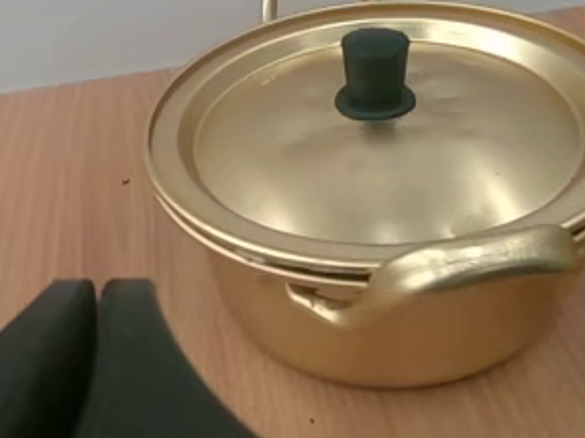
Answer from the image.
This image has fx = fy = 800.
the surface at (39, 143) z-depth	43 centimetres.
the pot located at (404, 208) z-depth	25 centimetres.
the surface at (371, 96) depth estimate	28 centimetres.
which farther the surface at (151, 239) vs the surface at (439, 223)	The surface at (151, 239).
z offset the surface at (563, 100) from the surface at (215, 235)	5 centimetres.
